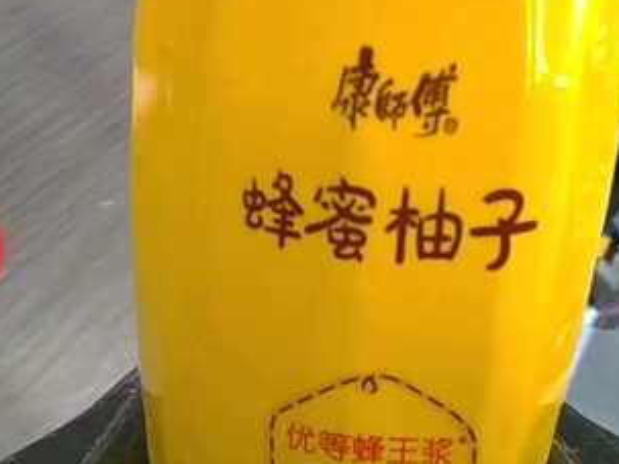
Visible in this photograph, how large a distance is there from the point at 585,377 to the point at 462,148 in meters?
0.413

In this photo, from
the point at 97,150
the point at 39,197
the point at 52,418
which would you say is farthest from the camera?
the point at 97,150

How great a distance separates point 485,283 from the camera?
7.5 centimetres

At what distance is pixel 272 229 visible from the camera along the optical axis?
76mm

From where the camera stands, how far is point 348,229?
74 mm

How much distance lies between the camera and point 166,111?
0.257 ft

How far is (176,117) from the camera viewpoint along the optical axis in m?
0.078

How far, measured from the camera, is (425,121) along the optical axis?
71 mm

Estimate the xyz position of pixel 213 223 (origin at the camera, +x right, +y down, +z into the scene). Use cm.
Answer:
(-0.9, -0.1, 7.9)

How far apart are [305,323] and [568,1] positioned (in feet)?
0.124

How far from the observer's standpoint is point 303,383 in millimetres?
80

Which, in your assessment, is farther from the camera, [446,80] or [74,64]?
[74,64]

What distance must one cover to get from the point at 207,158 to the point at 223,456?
1.29 inches

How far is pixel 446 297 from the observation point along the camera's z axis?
7.5 centimetres

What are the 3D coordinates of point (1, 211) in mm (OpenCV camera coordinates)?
(-116, -7, 310)

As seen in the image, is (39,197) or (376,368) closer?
(376,368)

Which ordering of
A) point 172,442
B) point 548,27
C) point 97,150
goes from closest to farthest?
1. point 548,27
2. point 172,442
3. point 97,150

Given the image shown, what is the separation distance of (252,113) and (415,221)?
0.058 ft

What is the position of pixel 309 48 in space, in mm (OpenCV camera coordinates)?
(0, -16, 71)

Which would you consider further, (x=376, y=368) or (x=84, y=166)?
(x=84, y=166)

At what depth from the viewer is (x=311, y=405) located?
3.16 inches

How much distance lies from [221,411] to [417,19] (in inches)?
1.75

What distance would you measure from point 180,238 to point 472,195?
0.029 m
